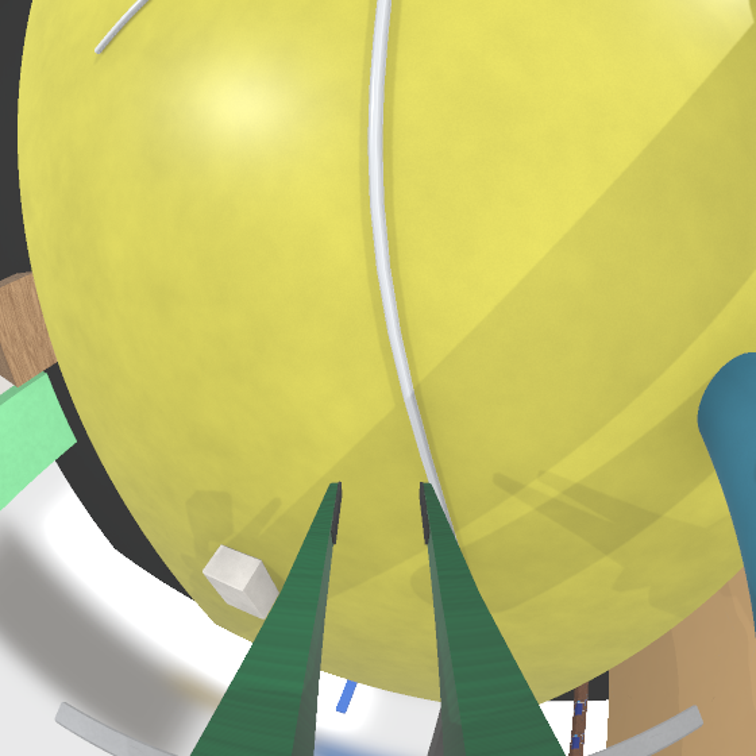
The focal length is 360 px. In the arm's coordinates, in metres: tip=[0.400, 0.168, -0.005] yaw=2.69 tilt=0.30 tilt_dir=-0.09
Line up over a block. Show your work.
Block: at (242, 581)
Where the gripper would land: (413, 405)
Error right in the picture ≈ -0.145 m
Error up in the picture ≈ -0.219 m
Picture right, in the arm's axes = (cos(yaw), sin(yaw)) = (cos(2.69), sin(2.69)) = (-0.900, 0.436)
Picture up, in the arm's axes = (-sin(yaw), cos(yaw)) = (-0.436, -0.900)
Move = error right * picture right + error up * picture up = -0.145 * (-0.900, 0.436) + (-0.219) * (-0.436, -0.900) = (0.226, 0.134) m
Target = tip + move = (0.400, 0.168) + (0.226, 0.134) = (0.626, 0.302) m
Length of the move = sqrt(0.226^2 + 0.134^2) = 0.263 m
Lined up to begin with (within 0.02 m)? 0.263 >= 0.02, so no
